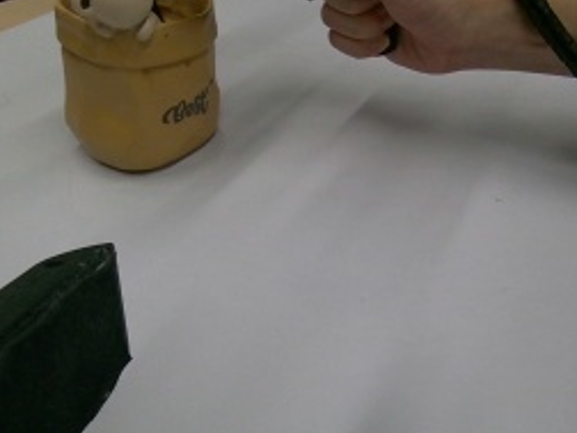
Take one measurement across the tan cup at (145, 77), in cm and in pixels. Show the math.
Actual span ≈ 7.3 cm
Edge pixels: (65, 80), (213, 75)
Span in pixels = √((213 - 65)² + (80 - 75)²) = 148 px
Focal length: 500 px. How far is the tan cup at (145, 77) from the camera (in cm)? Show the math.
Distance from the camera = focal length × actual span / span in pixels = 500 × 7.3 / 148 = 24.7 cm
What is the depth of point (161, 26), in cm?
22.6
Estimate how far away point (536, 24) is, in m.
0.278
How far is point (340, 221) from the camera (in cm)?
26.3
